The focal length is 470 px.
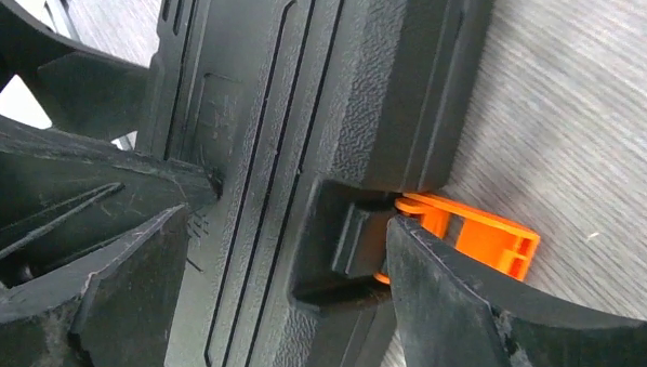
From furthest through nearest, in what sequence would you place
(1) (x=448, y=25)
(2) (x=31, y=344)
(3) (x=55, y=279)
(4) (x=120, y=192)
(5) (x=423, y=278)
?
(4) (x=120, y=192) → (1) (x=448, y=25) → (5) (x=423, y=278) → (3) (x=55, y=279) → (2) (x=31, y=344)

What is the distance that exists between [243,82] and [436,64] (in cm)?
6.9

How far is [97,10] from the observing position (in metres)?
0.42

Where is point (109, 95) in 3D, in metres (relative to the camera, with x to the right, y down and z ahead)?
(-0.114, -0.047, 0.241)

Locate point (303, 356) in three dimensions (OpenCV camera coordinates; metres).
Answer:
(-0.007, 0.057, 0.156)

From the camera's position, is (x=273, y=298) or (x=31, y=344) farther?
(x=273, y=298)

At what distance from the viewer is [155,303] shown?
0.12 metres

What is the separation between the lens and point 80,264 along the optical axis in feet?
0.31

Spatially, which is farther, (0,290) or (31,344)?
(0,290)

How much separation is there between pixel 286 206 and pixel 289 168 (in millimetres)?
13

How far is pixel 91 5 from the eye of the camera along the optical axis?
17.08 inches

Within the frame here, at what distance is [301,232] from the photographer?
0.15m

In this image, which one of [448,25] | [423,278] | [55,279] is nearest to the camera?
[55,279]

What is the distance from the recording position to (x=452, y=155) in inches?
6.82

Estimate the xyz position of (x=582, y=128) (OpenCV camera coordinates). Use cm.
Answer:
(8.6, -1.8, 16.0)

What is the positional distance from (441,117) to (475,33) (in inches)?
1.18

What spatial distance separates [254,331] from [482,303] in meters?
0.11

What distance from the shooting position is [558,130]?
0.17 m

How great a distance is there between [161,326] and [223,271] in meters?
0.06

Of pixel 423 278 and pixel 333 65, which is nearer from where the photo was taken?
pixel 423 278

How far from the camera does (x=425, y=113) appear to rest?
0.487ft

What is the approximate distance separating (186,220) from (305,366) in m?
0.06

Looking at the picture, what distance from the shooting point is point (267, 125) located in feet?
0.53
